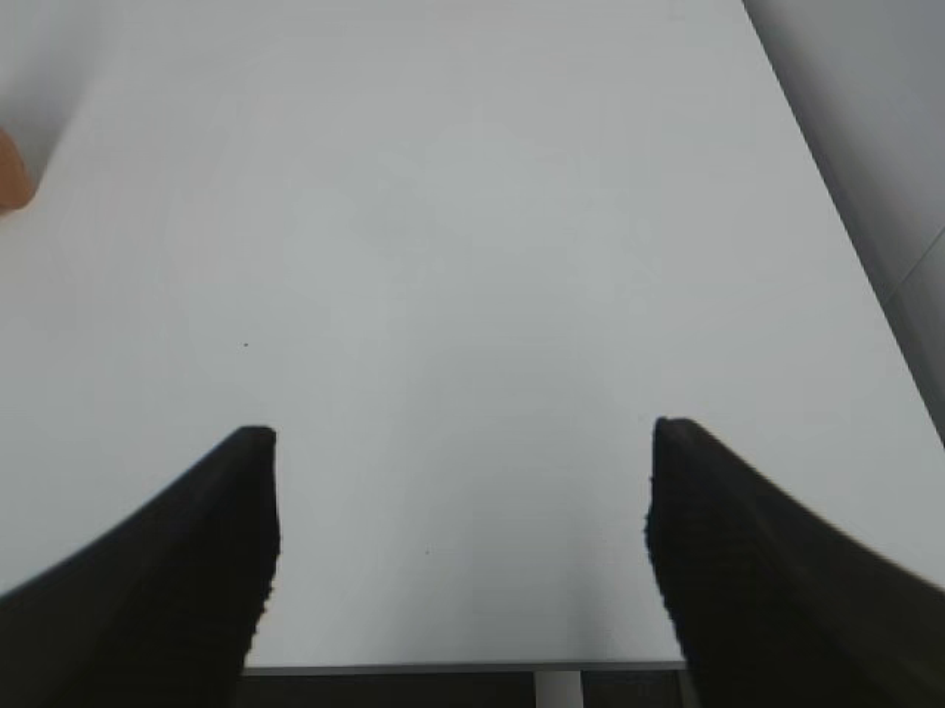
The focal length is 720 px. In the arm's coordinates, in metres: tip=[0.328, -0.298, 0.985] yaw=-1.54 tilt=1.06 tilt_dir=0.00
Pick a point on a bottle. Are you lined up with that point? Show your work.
Bottle: at (12, 168)
Going straight down, the gripper lands at: (425, 706)
Gap right in the image: about -0.255 m
Gap up in the image: about 0.289 m
Image right, in the arm's axes = (cos(yaw), sin(yaw)) = (cos(-1.54), sin(-1.54)) = (0.031, -1.000)
Image up, in the arm's axes = (-sin(yaw), cos(yaw)) = (1.000, 0.031)
Move = gap right * image right + gap up * image up = -0.255 * (0.031, -1.000) + 0.289 * (1.000, 0.031) = (0.281, 0.264) m
Target = tip + move = (0.328, -0.298) + (0.281, 0.264) = (0.609, -0.034) m
Distance to move = sqrt(0.281^2 + 0.264^2) = 0.386 m
Lined up (within 0.02 m)? 0.386 >= 0.02, so no
